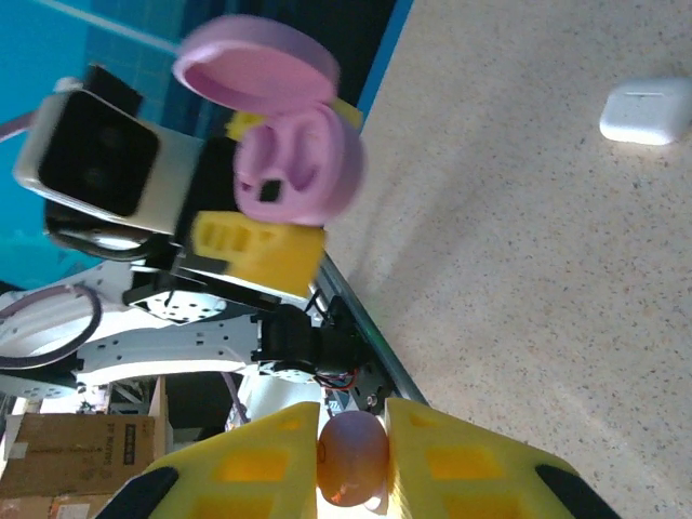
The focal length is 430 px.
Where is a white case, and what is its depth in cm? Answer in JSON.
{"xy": [646, 111], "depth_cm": 29.1}
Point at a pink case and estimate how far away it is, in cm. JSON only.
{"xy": [292, 163], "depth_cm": 13.9}
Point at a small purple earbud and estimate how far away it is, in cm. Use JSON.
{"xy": [353, 463], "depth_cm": 7.9}
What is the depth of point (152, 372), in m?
0.464
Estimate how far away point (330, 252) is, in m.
0.728
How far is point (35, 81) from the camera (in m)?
0.580
